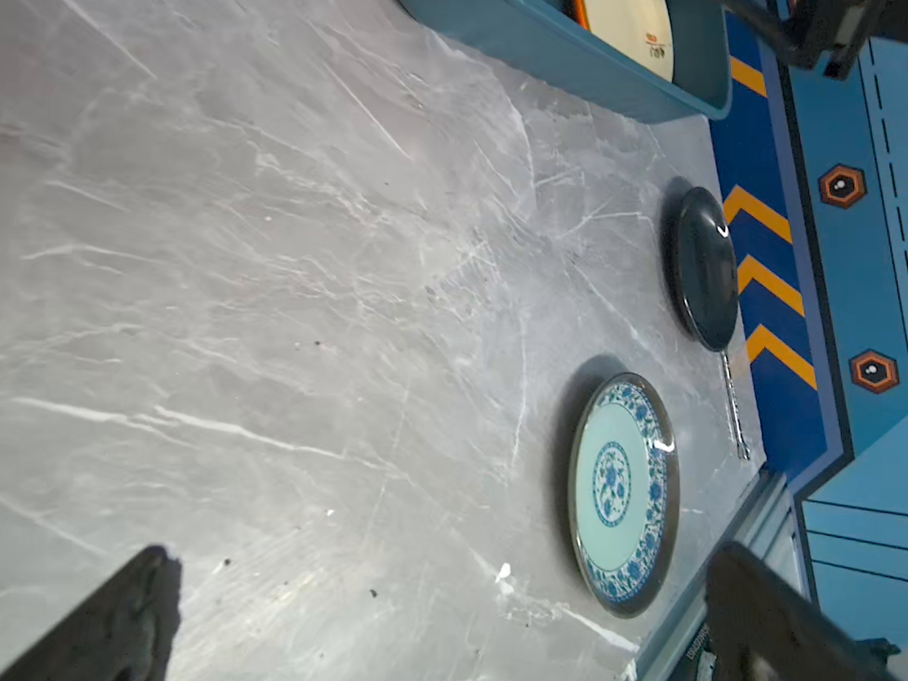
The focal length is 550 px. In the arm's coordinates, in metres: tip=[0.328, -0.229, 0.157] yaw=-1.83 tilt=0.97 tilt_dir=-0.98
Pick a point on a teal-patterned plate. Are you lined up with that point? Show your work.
Teal-patterned plate: pixel (624, 493)
Spot straight below the gripper: (153, 481)
Gap right in the picture ≈ 0.330 m
Gap up in the picture ≈ -0.045 m
Picture right, in the arm's axes = (cos(yaw), sin(yaw)) = (cos(-1.83), sin(-1.83)) = (-0.256, -0.967)
Picture up, in the arm's axes = (-sin(yaw), cos(yaw)) = (0.967, -0.256)
Move = gap right × picture right + gap up × picture up = 0.330 × (-0.256, -0.967) + (-0.045) × (0.967, -0.256) = (-0.128, -0.308) m
Target = tip + move = (0.328, -0.229) + (-0.128, -0.308) = (0.200, -0.537) m
Distance to move = √((-0.128)² + (-0.308)²) = 0.334 m
Lined up (within 0.02 m)? 0.334 ≥ 0.02, so no
